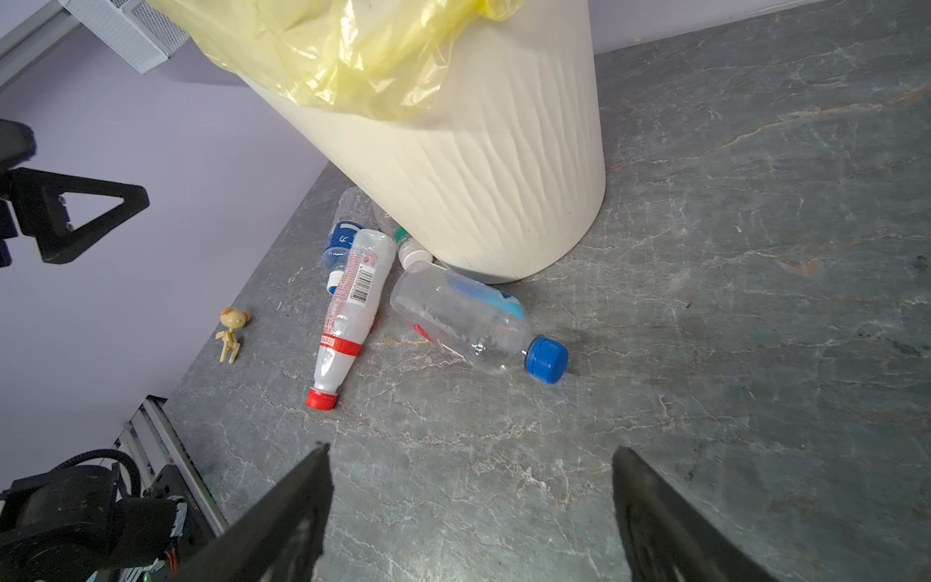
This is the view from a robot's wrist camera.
Looking from the camera, should the label 'the blue-labelled bottle at [354, 219] is on the right of the blue cap at [548, 354]' be rejected? Format: JSON
Answer: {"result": "yes"}
If the blue cap at [548, 354] is towed to the right on screen, is it being pulled toward the barcode? Format: JSON
Answer: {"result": "no"}
Should someone who says the barcode appears left of the gripper in the wrist camera view be corrected? Format: JSON
Answer: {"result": "no"}
